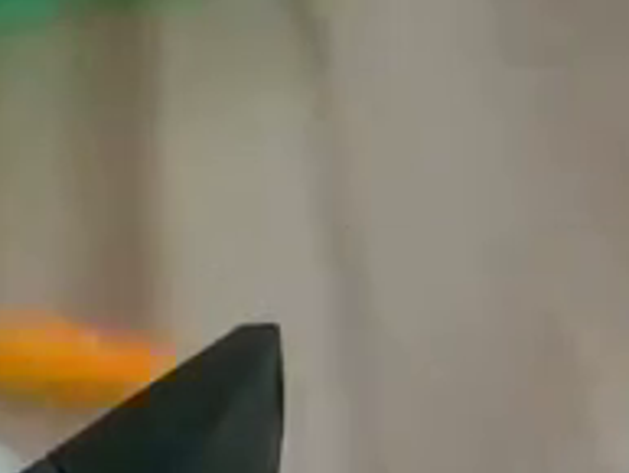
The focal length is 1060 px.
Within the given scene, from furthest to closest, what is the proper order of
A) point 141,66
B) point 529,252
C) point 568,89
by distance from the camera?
point 141,66 > point 568,89 > point 529,252

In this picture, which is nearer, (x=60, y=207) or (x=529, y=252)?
(x=529, y=252)

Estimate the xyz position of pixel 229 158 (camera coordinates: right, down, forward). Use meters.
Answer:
(-0.021, -0.021, 0.280)

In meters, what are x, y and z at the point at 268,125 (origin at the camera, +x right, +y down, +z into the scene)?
(-0.011, -0.030, 0.283)

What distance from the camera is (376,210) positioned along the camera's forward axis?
265 mm

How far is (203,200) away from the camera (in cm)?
27.5

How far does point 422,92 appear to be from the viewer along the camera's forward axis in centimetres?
28.0

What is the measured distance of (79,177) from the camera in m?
0.284

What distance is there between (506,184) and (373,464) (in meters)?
0.078

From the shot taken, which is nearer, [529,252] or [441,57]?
[529,252]

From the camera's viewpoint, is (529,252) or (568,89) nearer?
(529,252)

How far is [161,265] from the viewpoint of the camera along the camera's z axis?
0.267 m

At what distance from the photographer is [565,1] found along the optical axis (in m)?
0.287

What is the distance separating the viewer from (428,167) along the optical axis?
0.269m

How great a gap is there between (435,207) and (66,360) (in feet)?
0.309

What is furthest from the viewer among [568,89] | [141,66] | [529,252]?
[141,66]

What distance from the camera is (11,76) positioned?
305 mm

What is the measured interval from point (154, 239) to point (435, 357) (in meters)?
0.078

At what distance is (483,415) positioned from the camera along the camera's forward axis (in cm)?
23.6

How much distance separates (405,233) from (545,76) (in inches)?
2.34

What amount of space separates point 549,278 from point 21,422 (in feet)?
0.419

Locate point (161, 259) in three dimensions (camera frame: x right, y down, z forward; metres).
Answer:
(-0.037, 0.005, 0.269)

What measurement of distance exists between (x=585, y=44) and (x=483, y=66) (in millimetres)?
28
